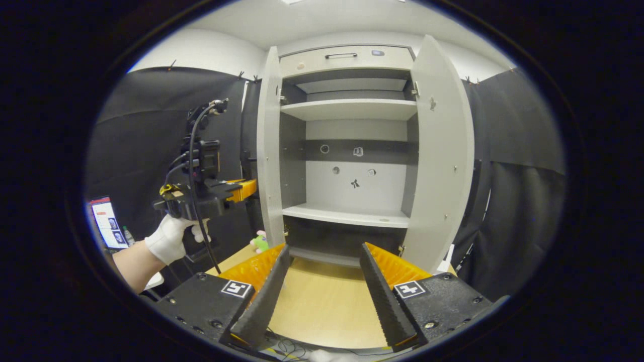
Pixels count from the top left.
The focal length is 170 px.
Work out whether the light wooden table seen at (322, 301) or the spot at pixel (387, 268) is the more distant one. The light wooden table seen at (322, 301).
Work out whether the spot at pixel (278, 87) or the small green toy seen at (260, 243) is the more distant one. The small green toy seen at (260, 243).
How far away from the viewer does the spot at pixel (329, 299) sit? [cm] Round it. About 52 centimetres.
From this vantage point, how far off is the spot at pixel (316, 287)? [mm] About 593 millimetres.
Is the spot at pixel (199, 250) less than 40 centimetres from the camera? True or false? False.
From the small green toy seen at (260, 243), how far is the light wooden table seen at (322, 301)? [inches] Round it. About 19 inches.
